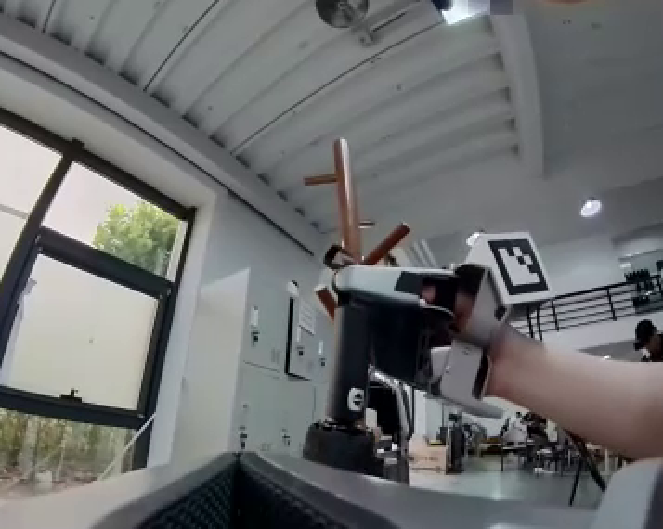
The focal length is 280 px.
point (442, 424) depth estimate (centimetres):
567
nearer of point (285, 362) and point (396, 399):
point (285, 362)
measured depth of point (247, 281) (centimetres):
125
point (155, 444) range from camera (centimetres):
109
